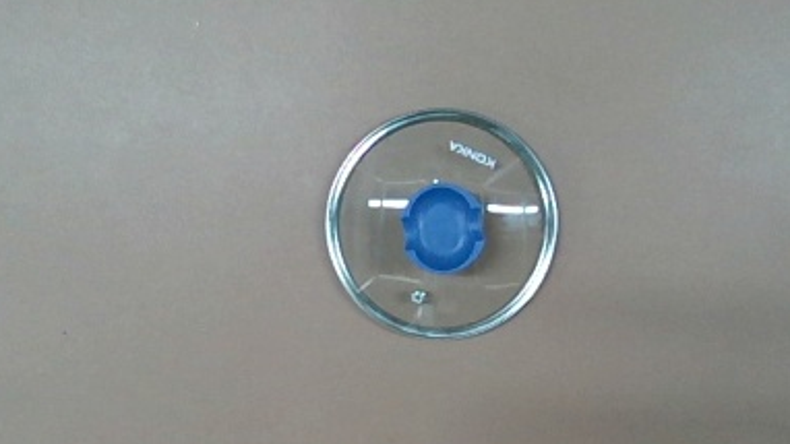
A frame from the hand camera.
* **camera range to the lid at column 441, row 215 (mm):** 550
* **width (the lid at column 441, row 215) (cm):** 17.3
